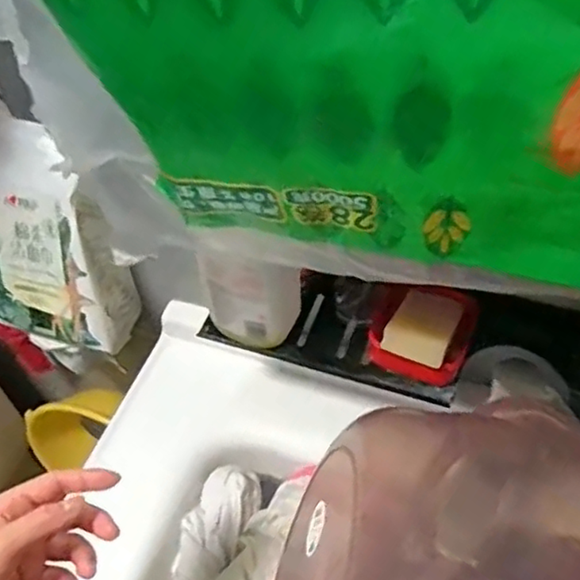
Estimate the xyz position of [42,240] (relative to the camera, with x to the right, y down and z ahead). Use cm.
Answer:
(-28.1, -5.5, 71.0)

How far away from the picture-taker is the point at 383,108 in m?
0.268

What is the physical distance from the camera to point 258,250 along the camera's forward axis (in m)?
0.450

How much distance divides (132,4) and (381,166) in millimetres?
127

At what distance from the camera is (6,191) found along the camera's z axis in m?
0.677

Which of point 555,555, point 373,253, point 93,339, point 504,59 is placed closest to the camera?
point 504,59

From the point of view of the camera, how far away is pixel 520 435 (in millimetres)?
563

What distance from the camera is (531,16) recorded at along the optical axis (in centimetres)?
24.0

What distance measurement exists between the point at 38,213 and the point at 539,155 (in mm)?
567

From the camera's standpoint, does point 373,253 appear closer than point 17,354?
Yes

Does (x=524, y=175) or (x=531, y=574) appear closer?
(x=524, y=175)

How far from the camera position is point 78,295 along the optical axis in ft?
2.350

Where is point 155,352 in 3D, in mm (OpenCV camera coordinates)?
(-167, 78, 768)

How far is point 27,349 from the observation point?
3.150ft

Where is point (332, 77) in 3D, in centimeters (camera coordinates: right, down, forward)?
(1.7, -8.6, 26.2)

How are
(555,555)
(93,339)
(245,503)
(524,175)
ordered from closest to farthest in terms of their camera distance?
1. (524,175)
2. (555,555)
3. (245,503)
4. (93,339)

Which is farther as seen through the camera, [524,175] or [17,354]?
[17,354]

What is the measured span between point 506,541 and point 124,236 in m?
0.432

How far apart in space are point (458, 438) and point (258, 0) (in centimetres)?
43.6

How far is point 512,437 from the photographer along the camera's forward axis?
0.564 meters

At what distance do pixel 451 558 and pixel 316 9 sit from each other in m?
0.496

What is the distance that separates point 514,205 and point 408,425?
1.060 feet

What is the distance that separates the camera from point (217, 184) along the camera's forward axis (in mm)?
339
